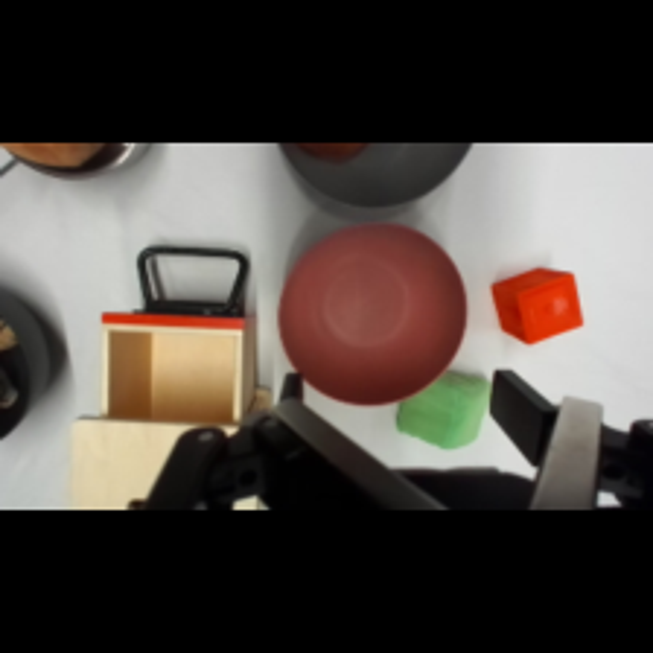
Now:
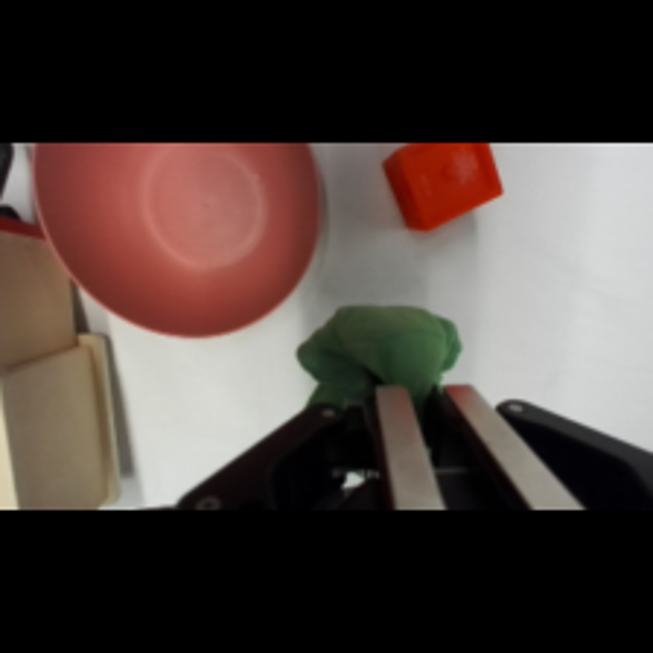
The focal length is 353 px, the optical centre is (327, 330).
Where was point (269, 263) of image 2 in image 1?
[407, 350]
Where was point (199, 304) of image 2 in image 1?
[355, 376]
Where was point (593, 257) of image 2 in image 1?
[630, 356]
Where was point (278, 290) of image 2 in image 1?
[420, 374]
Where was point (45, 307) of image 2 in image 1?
[252, 374]
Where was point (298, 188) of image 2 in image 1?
[441, 306]
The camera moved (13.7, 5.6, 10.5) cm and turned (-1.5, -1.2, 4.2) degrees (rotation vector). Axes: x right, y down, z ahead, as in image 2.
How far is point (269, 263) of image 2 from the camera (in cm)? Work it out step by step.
In image 1: (407, 350)
Lens distortion: small
Without the rotation = (407, 350) rotated by (1.5, 1.2, -4.2) degrees = (416, 335)
Shift in x = 416 - 269 = 147 px
Pixels from centre = 416 - 327 = 89 px
Depth = (focal length × move right - pixels from centre × move ahead) / shift = (353 × 13.7 - 89 × 10.5) / 147 = (4836.1 - 934.5) / 147 = 3901.6 / 147 = 26.5 cm
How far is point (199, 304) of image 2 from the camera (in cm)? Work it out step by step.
In image 1: (355, 376)
Lens distortion: small
Without the rotation = (355, 376) rotated by (1.5, 1.2, -4.2) degrees = (365, 364)
Shift in x = 365 - 199 = 166 px
Pixels from centre = 365 - 327 = 38 px
Depth = (focal length × move right - pixels from centre × move ahead) / shift = (353 × 13.7 - 38 × 10.5) / 166 = (4836.1 - 399) / 166 = 4437.1 / 166 = 26.7 cm
